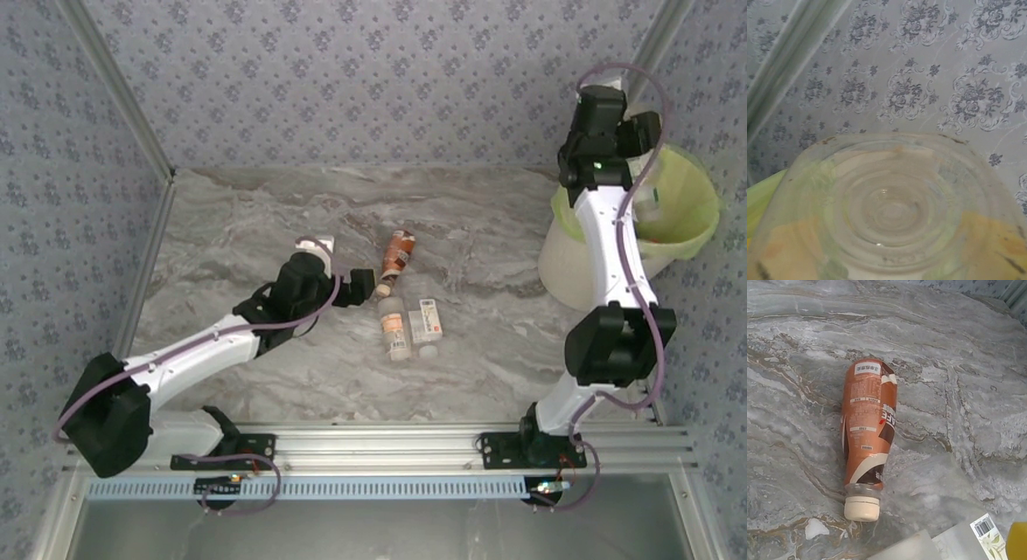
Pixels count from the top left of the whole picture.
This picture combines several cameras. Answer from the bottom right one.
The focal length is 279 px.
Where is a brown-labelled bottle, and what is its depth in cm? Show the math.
Location: (867, 433)
Edge pixels: (861, 521), (872, 358)
Apparent size = √((872 − 861)² + (521 − 358)²) = 163 px
True size ≈ 16.5 cm
Distance = focal length × true size ÷ apparent size = 279 × 16.5 ÷ 163 = 28.2 cm
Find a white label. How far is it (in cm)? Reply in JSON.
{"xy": [986, 545], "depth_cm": 24.4}
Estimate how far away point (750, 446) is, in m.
0.268
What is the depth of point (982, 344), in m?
0.527
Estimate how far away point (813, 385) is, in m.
0.335
